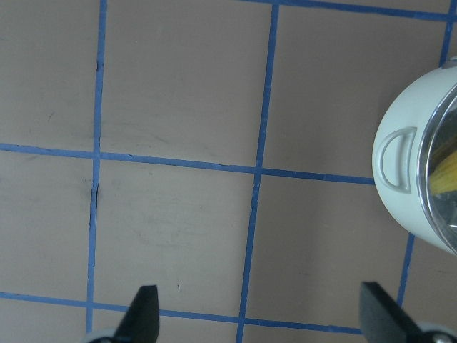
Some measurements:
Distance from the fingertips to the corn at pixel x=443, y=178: 36.3 centimeters.
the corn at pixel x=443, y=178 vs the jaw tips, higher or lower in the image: Higher.
